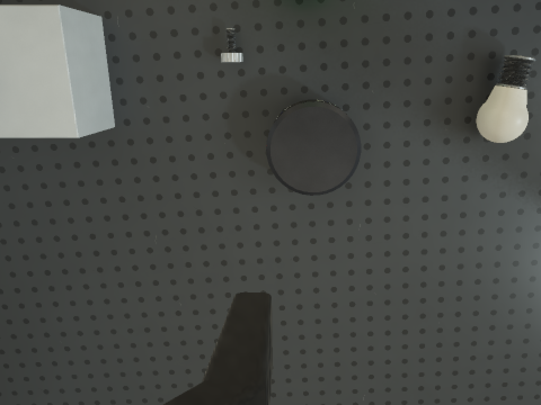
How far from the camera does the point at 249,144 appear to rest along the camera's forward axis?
416mm

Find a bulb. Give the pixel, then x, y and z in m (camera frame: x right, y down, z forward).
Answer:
(506,102), at (0.201, -0.085, 0.354)

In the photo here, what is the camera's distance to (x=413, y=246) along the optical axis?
1.427 feet

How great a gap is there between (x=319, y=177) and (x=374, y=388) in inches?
10.66

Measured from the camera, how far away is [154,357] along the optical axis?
0.495 meters

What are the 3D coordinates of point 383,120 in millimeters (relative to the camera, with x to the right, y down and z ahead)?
(107, -78, 400)

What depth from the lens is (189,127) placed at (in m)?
0.415

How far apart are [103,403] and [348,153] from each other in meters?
0.413

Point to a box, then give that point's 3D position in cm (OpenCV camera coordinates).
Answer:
(28,73), at (-18.5, -9.9, 33.9)

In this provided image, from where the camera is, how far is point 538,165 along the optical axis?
40.2cm

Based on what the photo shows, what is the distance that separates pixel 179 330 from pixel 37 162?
0.745 ft

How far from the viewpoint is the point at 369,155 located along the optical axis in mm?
411

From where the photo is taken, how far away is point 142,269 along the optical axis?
0.463 meters

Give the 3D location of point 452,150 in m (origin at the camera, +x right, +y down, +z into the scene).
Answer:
(0.175, -0.051, 0.403)

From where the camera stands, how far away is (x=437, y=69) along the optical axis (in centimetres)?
38.3

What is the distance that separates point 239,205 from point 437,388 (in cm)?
31.2

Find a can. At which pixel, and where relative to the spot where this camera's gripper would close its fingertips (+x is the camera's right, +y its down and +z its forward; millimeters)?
(313, 147), offset (3, -78, 281)

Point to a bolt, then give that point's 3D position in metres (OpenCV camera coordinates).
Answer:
[231, 48], at (-0.034, -0.136, 0.379)

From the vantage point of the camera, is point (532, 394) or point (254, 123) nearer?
point (254, 123)
